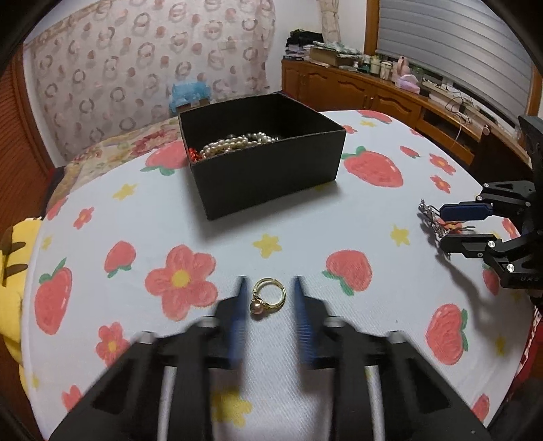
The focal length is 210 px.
I'm checking: the spot at x=286, y=276 further than 91mm from the camera? Reply YES or NO. Answer: YES
How far is the spot at x=222, y=232 away from the spot at x=329, y=305? Use millimeters. Answer: 94mm
between the spot at x=134, y=194 and the spot at x=261, y=148 which is further from camera Answer: The spot at x=134, y=194
hey which is further back, the spot at x=384, y=239 or the spot at x=329, y=305 Answer: The spot at x=384, y=239
